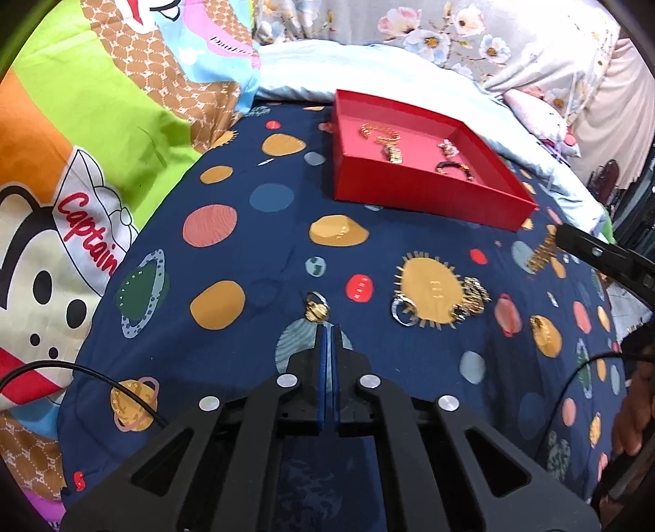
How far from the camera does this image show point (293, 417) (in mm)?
66

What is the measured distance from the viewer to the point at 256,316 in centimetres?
15.0

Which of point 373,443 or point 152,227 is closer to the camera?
point 373,443

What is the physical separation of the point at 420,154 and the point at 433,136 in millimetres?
103

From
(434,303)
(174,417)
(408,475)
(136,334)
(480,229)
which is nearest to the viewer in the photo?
(408,475)

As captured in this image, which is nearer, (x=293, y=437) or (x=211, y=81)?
(x=293, y=437)

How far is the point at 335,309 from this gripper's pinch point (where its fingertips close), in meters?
0.033

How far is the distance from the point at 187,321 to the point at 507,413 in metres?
0.238

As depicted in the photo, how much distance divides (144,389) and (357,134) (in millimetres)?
371

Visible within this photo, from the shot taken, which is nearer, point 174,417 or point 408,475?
point 408,475

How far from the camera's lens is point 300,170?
251 mm

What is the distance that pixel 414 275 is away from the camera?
19.1cm

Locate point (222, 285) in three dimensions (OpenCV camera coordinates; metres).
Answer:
(-0.071, 0.014, 0.159)

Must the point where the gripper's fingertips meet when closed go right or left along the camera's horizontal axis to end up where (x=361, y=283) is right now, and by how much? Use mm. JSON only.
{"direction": "right", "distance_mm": 24}

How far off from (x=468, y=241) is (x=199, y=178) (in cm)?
28.4

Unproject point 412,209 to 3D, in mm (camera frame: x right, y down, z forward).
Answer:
(83, -55, 235)

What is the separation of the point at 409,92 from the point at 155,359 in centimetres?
63.4

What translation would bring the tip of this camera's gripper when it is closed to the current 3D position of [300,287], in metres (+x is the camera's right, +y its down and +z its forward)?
(-0.018, -0.020, 0.036)

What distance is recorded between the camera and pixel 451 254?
0.213 m

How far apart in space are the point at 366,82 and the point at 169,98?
400mm

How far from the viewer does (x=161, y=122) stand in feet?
0.620

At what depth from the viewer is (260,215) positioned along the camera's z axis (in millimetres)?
205

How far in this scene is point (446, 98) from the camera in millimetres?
526

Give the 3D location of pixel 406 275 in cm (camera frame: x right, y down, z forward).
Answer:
(6.2, 0.8, 19.0)

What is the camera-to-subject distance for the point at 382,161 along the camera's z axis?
191mm

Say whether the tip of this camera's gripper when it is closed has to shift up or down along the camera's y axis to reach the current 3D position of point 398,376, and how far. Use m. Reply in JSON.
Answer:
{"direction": "down", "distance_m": 0.035}

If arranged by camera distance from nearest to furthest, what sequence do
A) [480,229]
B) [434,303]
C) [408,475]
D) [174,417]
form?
1. [408,475]
2. [174,417]
3. [434,303]
4. [480,229]
